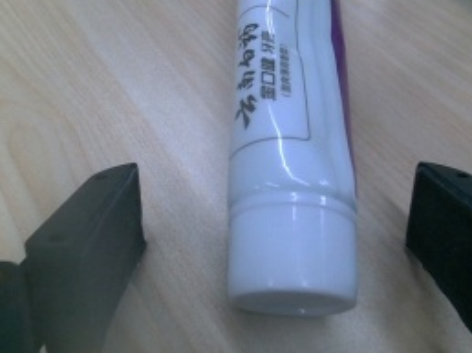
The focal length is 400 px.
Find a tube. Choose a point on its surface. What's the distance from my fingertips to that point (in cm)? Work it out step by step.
Where the fingertips would meet: pixel (272, 196), depth: about 11.2 cm
Tube: pixel (291, 180), depth: about 8.3 cm
Forward = object depth - fingertip depth = 8.3 - 11.2 = -2.9 cm
Right of the fingertips: about 0.2 cm
Down from the fingertips: about -0.6 cm
Total distance = sqrt(forward^2 + right^2 + down^2) = sqrt((-2.9)^2 + 0.2^2 + (-0.6)^2) = 3.0 cm
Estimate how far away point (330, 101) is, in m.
0.098
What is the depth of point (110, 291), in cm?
7.3
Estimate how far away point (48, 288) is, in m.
0.062
